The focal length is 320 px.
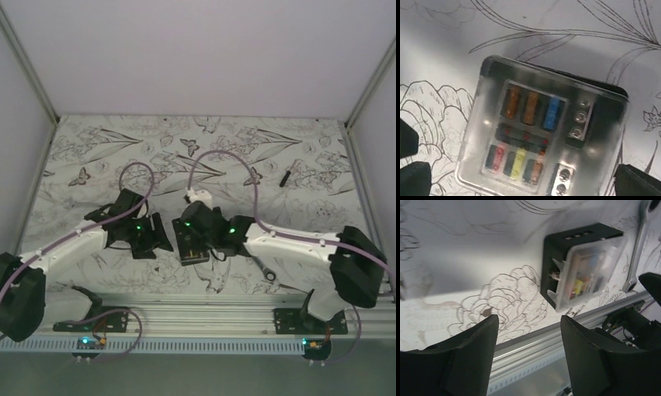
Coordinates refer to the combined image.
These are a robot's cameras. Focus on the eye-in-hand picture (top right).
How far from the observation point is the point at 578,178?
0.19 metres

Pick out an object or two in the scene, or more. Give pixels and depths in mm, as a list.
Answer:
- desk (426, 31): 237 mm

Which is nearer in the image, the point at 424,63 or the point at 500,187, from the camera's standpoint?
the point at 500,187

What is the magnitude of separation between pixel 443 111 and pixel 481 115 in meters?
0.06

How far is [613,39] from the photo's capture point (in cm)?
21.4

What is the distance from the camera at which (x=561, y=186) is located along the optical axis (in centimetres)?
18.9

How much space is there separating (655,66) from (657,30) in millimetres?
22

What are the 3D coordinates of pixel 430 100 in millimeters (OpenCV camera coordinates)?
(-75, 2, 241)

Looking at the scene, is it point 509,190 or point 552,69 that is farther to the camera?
point 552,69

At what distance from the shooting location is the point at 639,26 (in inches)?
8.29

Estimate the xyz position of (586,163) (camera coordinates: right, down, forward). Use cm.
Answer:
(3.3, 3.8, 18.6)

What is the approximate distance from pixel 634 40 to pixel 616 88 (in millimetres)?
33

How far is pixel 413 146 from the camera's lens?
0.567 feet

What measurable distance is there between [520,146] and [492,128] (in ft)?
0.07

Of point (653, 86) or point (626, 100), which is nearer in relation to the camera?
point (626, 100)

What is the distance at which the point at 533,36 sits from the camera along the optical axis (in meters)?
0.22

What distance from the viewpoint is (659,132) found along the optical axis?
0.21 metres

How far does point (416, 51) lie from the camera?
23.9 centimetres
